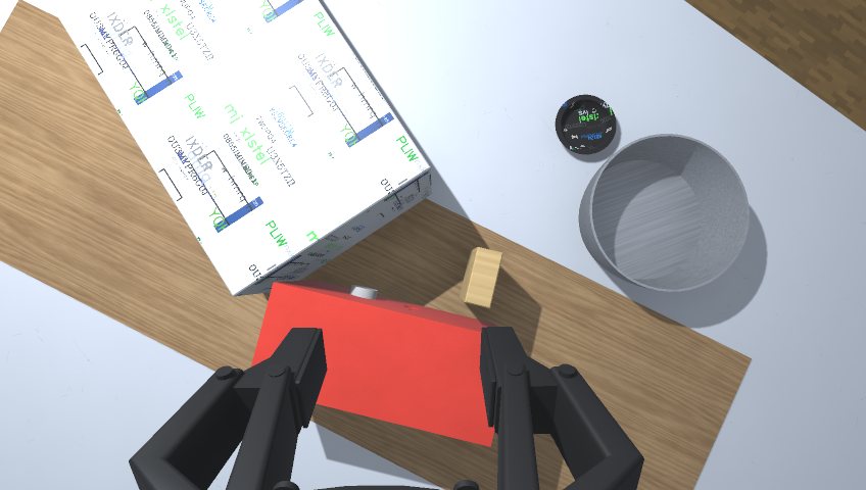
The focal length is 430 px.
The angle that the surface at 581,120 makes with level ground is 0°.
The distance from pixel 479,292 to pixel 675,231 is 18.8 centimeters.
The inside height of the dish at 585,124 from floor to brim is 0.8 centimeters.
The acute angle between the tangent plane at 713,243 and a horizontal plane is 80°.
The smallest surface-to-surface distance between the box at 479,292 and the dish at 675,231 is 7.1 centimeters.
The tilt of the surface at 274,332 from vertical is 90°.
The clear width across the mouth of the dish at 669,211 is 11.4 centimeters.
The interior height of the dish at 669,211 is 4.4 centimeters.
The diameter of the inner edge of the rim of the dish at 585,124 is 4.2 centimeters.
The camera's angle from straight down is 4°.
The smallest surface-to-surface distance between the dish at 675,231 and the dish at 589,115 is 1.2 centimeters.
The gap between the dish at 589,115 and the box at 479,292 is 10.9 centimeters.
